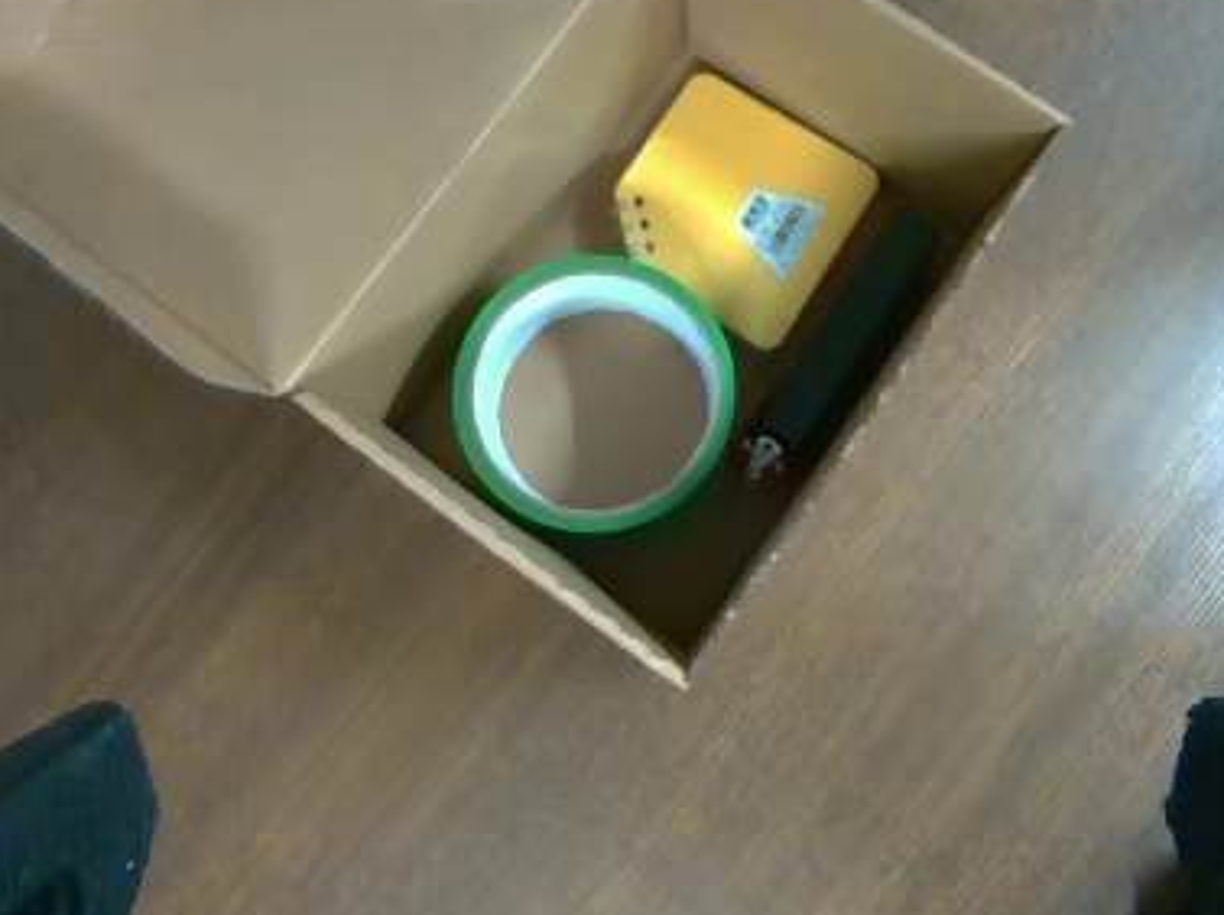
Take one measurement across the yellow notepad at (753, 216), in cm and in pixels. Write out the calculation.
Real size ≈ 7.8 cm
Edges: (647, 146), (825, 264)
Apparent size = √((825 - 647)² + (264 - 146)²) = 214 px
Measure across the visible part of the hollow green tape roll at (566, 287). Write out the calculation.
Real size ≈ 8.9 cm
Edges: (456, 395), (735, 395)
Apparent size = 735 - 456 = 279 px
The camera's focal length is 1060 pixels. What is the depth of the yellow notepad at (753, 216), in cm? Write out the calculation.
Depth = focal length × real size / apparent size = 1060 × 7.8 / 214 = 38.6 cm
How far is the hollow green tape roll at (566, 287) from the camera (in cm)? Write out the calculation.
Depth = focal length × real size / apparent size = 1060 × 8.9 / 279 = 33.8 cm
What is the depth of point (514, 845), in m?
0.360
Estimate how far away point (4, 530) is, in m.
0.380
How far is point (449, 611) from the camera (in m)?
0.373
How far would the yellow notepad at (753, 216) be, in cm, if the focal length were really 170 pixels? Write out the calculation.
Depth = focal length × real size / apparent size = 170 × 7.8 / 214 = 6.2 cm
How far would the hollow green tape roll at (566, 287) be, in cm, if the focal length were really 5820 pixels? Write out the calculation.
Depth = focal length × real size / apparent size = 5820 × 8.9 / 279 = 185.7 cm
